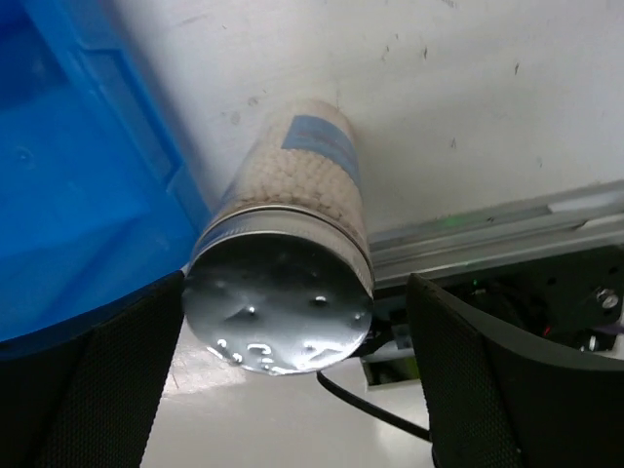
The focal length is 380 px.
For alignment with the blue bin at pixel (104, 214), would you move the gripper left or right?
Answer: left
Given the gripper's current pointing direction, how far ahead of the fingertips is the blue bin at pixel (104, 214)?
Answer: 4.0 in
